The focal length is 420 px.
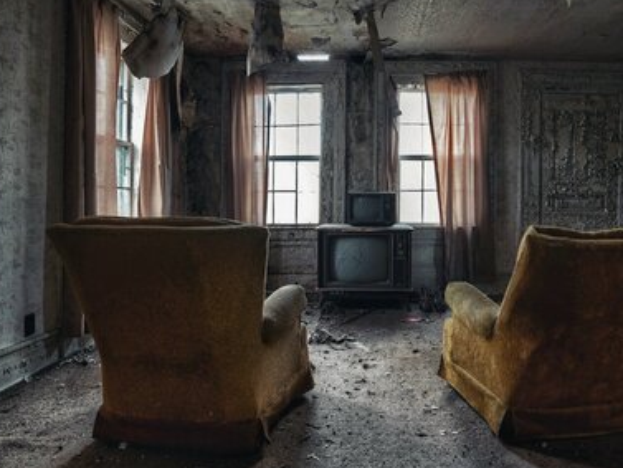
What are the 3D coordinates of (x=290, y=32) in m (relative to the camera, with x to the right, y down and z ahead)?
(-0.18, -1.93, 3.94)

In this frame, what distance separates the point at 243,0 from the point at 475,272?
3.43 m

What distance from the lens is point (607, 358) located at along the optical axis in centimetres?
152

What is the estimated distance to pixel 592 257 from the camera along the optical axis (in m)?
1.29

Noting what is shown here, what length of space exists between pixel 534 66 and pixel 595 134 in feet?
3.37

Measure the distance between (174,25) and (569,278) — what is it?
3.59 metres

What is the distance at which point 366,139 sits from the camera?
4.61 meters

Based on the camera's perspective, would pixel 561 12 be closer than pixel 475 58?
Yes

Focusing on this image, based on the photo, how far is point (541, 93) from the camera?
14.2 ft

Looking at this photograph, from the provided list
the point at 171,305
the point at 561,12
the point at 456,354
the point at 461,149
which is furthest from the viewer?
the point at 461,149

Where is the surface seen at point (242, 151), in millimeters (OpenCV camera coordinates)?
(-718, -907, 4620)

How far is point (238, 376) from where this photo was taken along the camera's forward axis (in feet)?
5.33

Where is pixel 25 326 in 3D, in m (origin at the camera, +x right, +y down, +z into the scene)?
(-1.60, 0.51, 2.66)

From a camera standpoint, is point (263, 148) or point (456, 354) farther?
point (263, 148)

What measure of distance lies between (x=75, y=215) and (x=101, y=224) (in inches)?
57.6

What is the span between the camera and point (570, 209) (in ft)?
14.4

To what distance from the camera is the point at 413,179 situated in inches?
185

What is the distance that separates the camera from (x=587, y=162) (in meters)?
4.30

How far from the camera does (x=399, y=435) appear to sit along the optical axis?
1825 millimetres

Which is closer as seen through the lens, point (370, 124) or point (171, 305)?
point (171, 305)

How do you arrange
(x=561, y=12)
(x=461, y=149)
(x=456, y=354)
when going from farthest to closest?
1. (x=461, y=149)
2. (x=561, y=12)
3. (x=456, y=354)

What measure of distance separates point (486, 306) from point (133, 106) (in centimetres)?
337

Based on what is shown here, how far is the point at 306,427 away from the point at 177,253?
103cm
